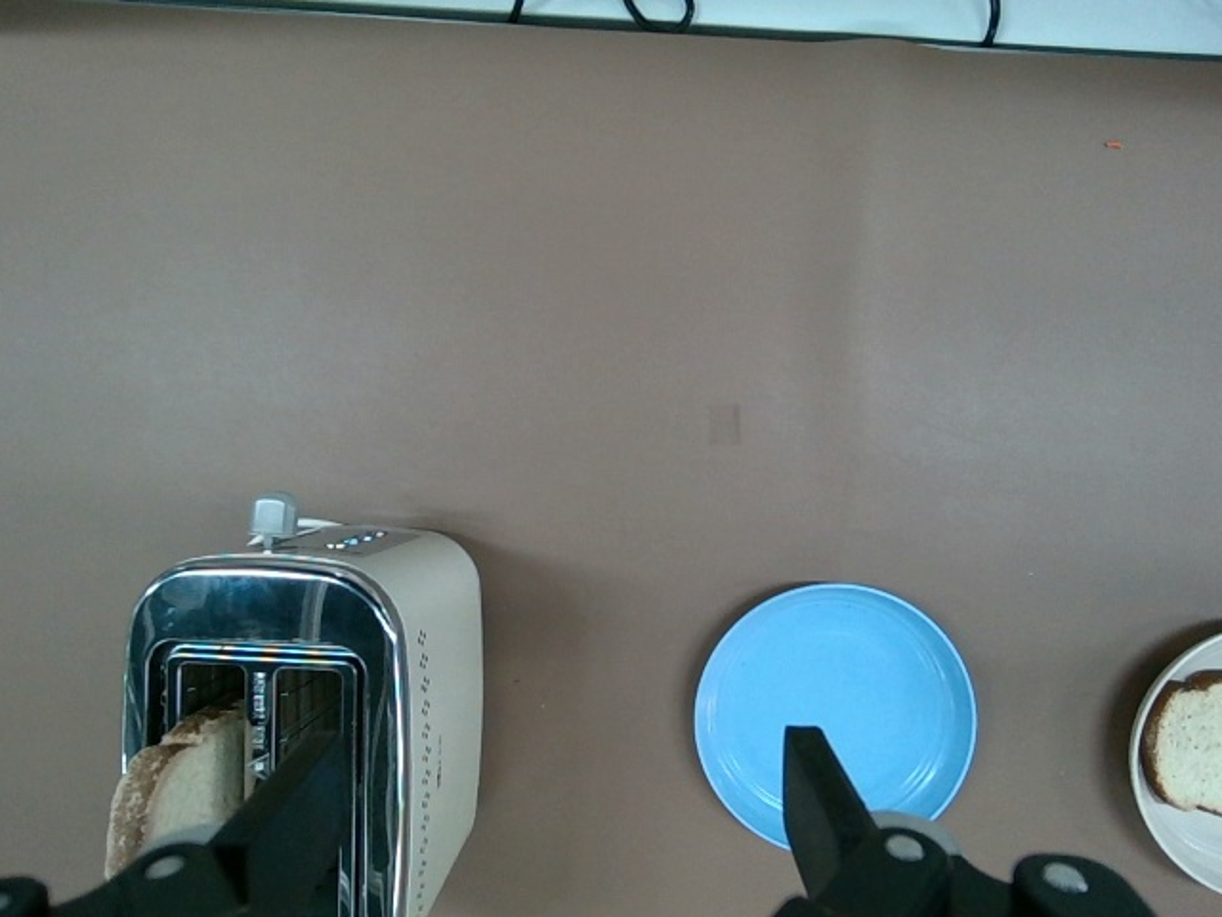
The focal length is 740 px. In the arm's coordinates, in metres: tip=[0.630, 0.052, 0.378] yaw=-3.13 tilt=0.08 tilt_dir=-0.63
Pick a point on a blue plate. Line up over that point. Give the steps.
Blue plate: at (835, 698)
Where the gripper would land: (640, 530)
Gap right in the image ≈ 0.142 m
Gap up in the image ≈ -0.124 m
Image right, in the arm's axes = (cos(yaw), sin(yaw)) = (cos(-3.13), sin(-3.13)) = (-1.000, -0.012)
Image up, in the arm's axes = (-sin(yaw), cos(yaw)) = (0.012, -1.000)
Move = gap right × image right + gap up × image up = 0.142 × (-1.000, -0.012) + (-0.124) × (0.012, -1.000) = (-0.143, 0.122) m
Target = tip + move = (0.630, 0.052) + (-0.143, 0.122) = (0.487, 0.174) m
Distance to move = √((-0.143)² + 0.122²) = 0.188 m
Lined up to begin with (within 0.02 m)? 0.188 ≥ 0.02, so no
